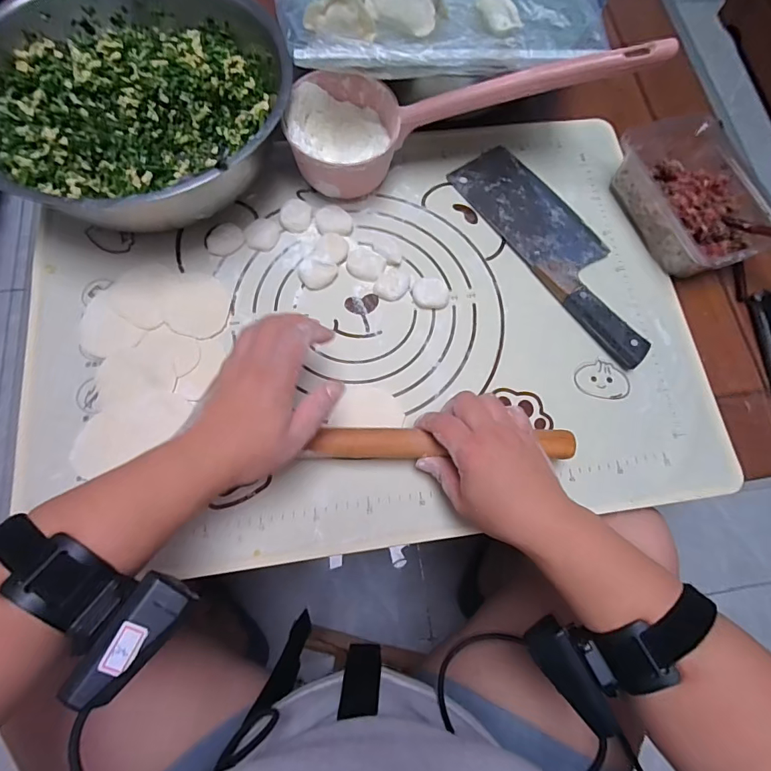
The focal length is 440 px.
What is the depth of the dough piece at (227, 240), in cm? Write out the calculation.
Edge pixels: (205, 239), (244, 239)
True span ≈ 4.2 cm
Apparent span = 244 - 205 = 39 px
Distance = focal length * true span / apparent span = 440 * 4.2 / 39 = 47.4 cm
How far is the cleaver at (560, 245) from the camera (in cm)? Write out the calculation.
Edge pixels: (475, 158), (650, 350)
True span ≈ 28.3 cm
Apparent span = sqrt((650 - 475)^2 + (350 - 158)^2) = 260 px
Distance = focal length * true span / apparent span = 440 * 28.3 / 260 = 47.9 cm
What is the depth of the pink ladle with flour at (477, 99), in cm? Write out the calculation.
Edge pixels: (291, 89), (675, 54)
True span ≈ 37.8 cm
Apparent span = sqrt((675 - 291)^2 + (89 - 54)^2) = 386 px
Distance = focal length * true span / apparent span = 440 * 37.8 / 386 = 43.1 cm
